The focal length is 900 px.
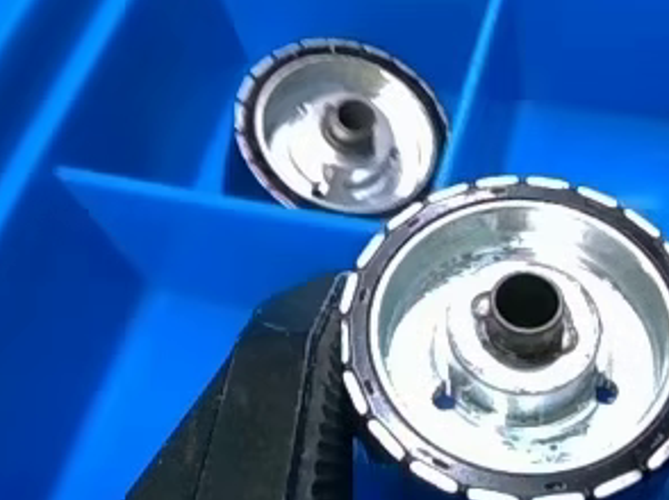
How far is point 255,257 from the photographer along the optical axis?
128mm

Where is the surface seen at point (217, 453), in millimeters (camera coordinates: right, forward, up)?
(-9, 69, -15)

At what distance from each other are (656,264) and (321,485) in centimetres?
3.9

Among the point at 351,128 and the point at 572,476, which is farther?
the point at 351,128

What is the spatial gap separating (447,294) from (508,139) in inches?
2.52

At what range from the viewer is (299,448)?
0.232 ft

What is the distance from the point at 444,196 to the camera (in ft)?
0.302

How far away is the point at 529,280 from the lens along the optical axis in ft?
0.268

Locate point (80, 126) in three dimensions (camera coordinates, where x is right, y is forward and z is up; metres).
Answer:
(-0.036, 0.131, 0.018)

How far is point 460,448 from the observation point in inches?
3.09

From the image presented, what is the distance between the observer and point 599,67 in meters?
0.142

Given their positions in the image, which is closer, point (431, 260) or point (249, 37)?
point (431, 260)

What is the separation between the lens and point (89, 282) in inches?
5.31

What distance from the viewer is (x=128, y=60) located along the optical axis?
0.453ft

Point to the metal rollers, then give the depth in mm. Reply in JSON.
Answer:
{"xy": [522, 339], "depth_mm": 78}

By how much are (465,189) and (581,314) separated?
1.8 cm

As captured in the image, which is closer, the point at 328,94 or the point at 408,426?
the point at 408,426
